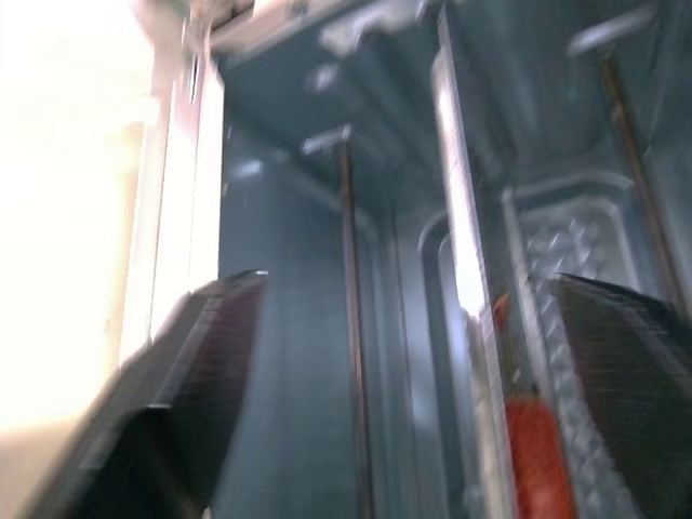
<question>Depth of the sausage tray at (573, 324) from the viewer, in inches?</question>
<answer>3.6 inches</answer>
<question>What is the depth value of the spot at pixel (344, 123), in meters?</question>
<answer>0.202 meters</answer>
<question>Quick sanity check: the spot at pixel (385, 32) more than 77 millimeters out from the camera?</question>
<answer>yes</answer>
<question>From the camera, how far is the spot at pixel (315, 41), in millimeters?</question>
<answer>158 millimeters</answer>
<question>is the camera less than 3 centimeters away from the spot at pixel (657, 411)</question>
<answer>no</answer>
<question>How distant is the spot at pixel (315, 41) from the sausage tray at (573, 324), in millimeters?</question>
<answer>131 millimeters</answer>
